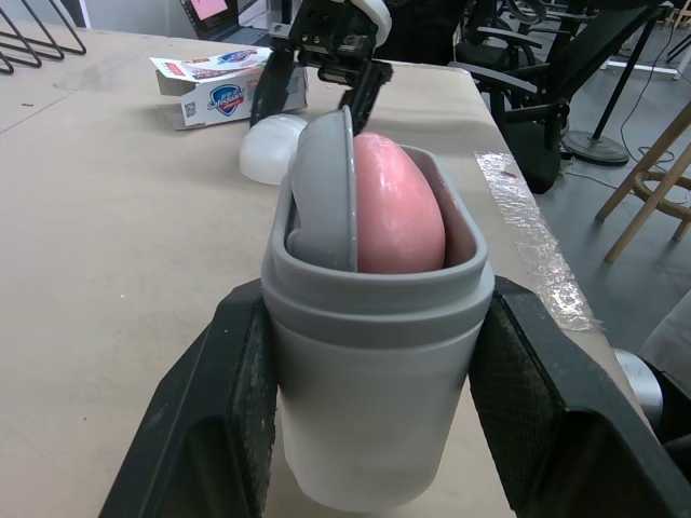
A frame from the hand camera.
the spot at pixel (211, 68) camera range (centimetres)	33.5
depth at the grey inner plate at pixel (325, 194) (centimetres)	7.5
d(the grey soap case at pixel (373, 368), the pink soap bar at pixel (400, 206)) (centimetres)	2.9
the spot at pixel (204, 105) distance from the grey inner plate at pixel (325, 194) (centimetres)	29.0
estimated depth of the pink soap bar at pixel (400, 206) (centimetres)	7.7
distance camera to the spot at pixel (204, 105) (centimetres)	32.2
